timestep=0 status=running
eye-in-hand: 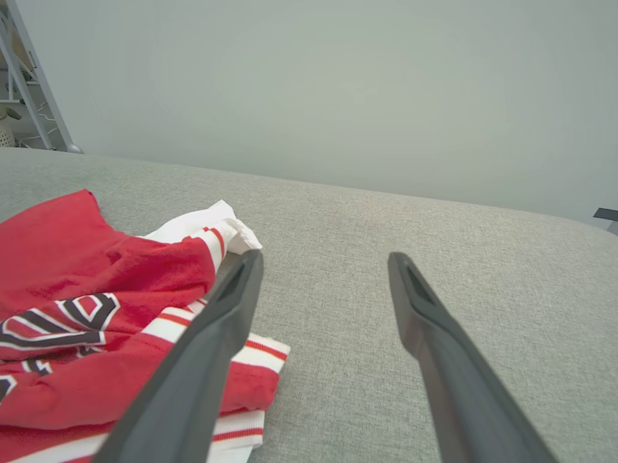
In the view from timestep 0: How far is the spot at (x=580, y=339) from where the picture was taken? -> Around 235mm.
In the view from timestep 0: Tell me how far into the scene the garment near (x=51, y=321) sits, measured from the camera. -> Around 175mm.
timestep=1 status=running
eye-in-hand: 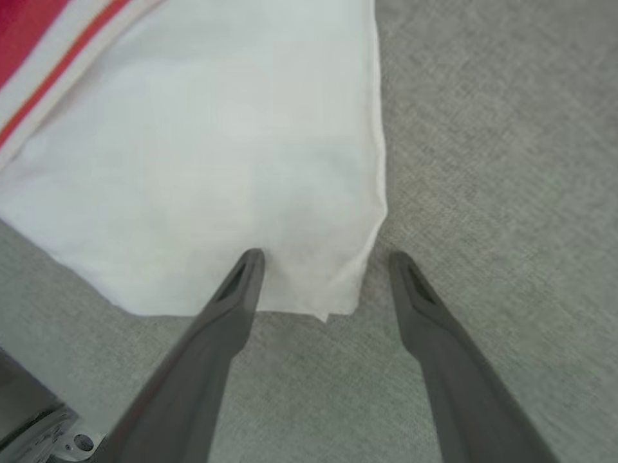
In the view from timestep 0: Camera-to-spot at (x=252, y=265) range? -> Around 99mm.
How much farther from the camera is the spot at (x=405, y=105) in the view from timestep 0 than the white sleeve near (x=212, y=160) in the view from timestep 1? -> 416mm.
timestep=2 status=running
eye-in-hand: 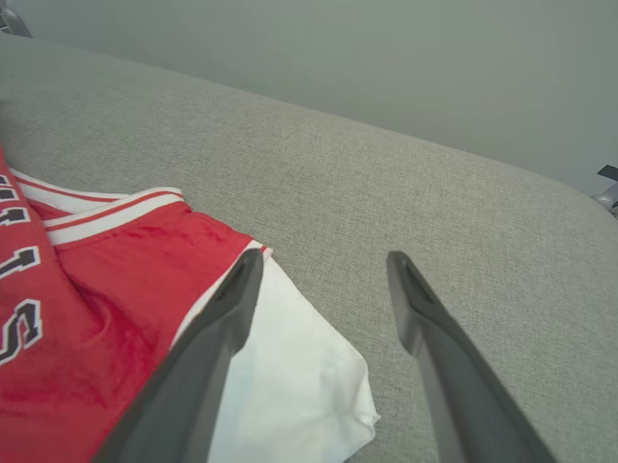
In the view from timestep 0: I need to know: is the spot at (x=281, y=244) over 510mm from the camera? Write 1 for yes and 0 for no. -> 0
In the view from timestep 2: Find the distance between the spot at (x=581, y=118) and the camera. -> Around 410mm.
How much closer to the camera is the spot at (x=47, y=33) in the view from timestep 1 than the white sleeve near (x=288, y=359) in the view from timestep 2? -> 95mm.
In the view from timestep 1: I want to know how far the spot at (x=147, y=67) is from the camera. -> Around 96mm.
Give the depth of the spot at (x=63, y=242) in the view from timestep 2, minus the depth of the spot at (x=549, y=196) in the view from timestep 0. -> -341mm.
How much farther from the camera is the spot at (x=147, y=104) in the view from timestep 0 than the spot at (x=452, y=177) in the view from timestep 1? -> 560mm.
